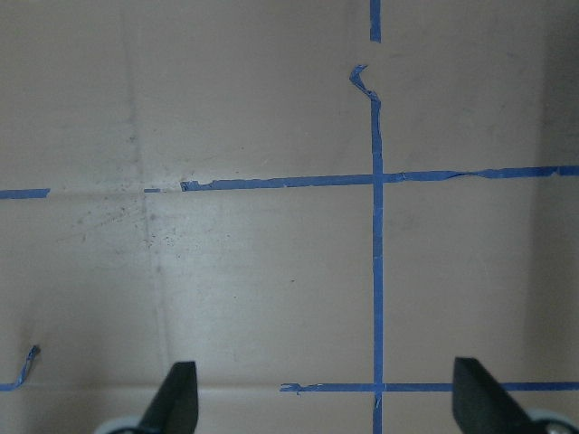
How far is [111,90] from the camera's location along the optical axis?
1.432ft

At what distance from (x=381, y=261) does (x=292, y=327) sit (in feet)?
0.41

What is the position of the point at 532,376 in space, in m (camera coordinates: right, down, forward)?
(0.266, 0.182, 0.466)

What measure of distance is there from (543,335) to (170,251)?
1.381 ft

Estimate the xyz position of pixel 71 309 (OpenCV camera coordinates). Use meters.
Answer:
(-0.261, 0.112, 0.488)

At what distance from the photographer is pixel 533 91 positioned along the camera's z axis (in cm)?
40.9

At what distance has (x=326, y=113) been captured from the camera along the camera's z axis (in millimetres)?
426

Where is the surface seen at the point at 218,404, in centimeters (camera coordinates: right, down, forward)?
(-9.1, 22.8, 50.0)

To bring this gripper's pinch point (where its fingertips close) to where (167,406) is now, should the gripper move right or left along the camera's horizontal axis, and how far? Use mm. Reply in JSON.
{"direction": "left", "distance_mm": 46}

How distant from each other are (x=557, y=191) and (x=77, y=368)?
57.6cm

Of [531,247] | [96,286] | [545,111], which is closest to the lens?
[545,111]

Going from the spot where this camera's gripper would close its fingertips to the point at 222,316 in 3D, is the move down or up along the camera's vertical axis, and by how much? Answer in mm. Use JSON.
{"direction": "down", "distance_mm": 57}

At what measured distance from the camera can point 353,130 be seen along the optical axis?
0.43 m

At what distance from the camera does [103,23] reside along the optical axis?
424 millimetres

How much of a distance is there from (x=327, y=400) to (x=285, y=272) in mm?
164

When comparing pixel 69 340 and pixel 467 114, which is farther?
pixel 69 340

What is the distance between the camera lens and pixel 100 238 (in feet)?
1.54

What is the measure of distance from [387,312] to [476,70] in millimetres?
266

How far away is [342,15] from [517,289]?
1.109 ft

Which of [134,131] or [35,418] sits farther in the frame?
[35,418]

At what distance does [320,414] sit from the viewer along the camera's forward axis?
0.49 metres

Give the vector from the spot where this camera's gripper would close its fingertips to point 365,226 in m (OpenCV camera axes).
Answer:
(0.065, -0.047, 0.286)

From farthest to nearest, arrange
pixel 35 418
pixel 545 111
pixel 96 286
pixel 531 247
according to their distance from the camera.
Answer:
pixel 35 418, pixel 96 286, pixel 531 247, pixel 545 111

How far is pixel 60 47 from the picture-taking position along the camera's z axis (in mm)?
431

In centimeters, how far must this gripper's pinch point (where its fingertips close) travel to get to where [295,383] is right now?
35.6

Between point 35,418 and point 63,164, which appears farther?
point 35,418

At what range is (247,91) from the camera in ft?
1.40
